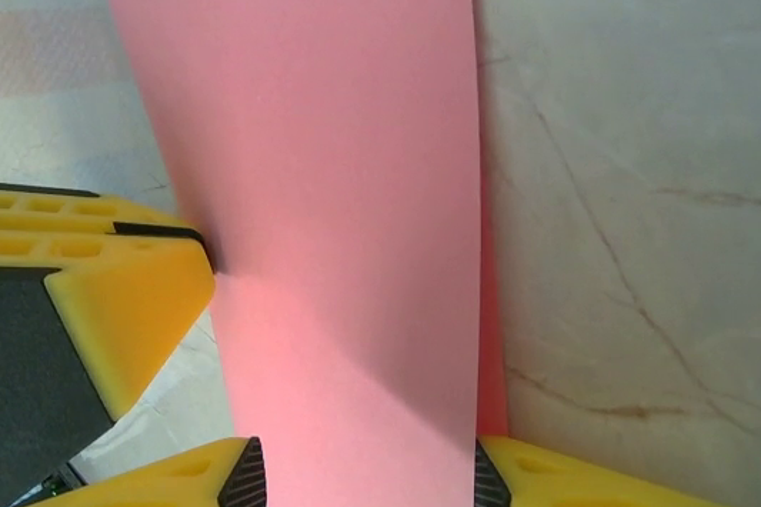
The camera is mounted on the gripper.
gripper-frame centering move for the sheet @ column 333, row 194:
0.5cm to the left / 3.7cm up
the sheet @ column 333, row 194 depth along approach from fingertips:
2.9cm
